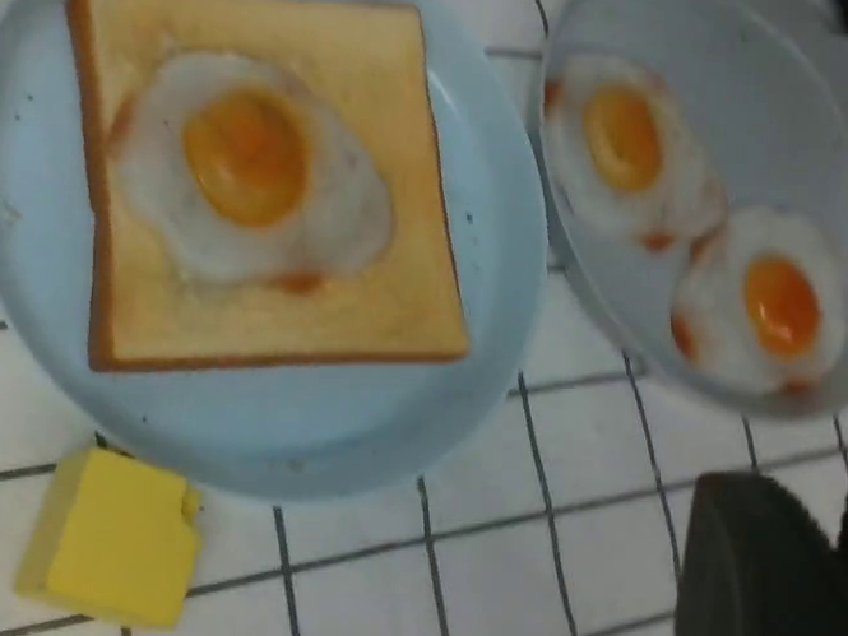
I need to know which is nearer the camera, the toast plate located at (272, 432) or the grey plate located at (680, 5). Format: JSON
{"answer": "toast plate"}
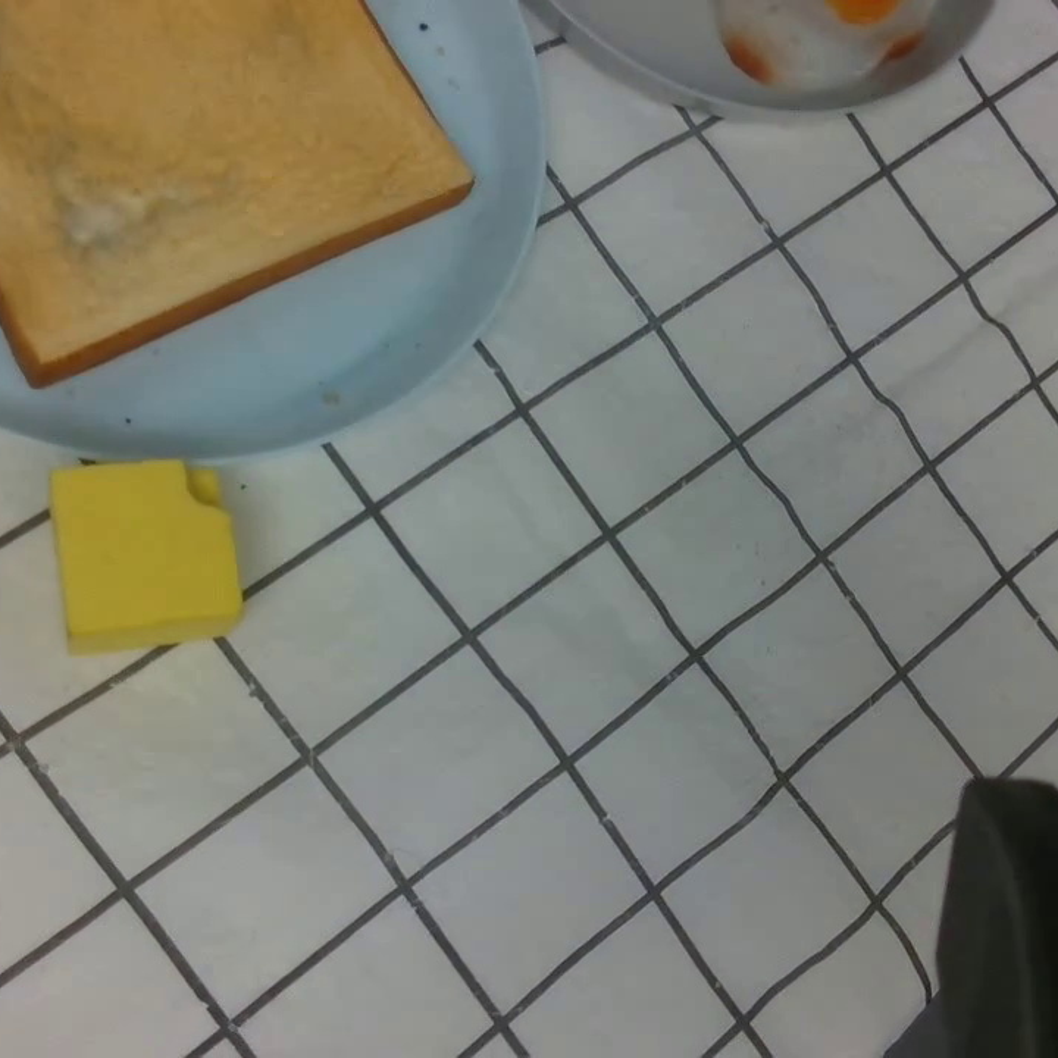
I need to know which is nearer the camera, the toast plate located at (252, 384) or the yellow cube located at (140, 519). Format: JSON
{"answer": "yellow cube"}
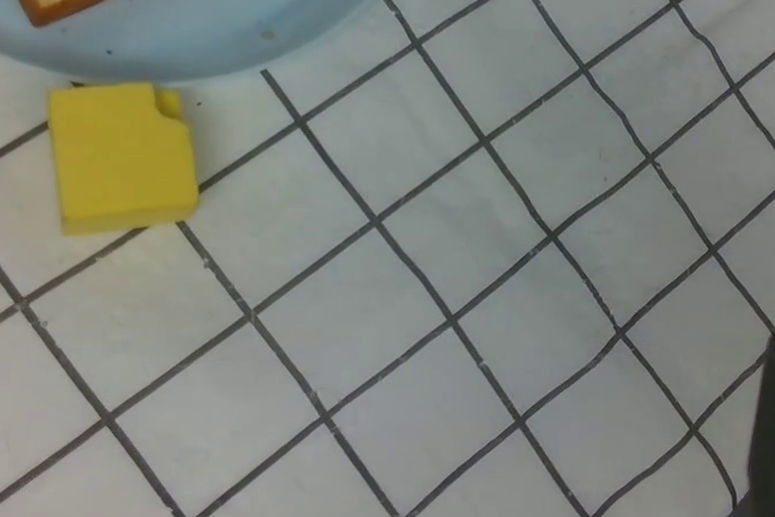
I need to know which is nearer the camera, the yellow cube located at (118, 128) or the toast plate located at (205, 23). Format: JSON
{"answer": "yellow cube"}
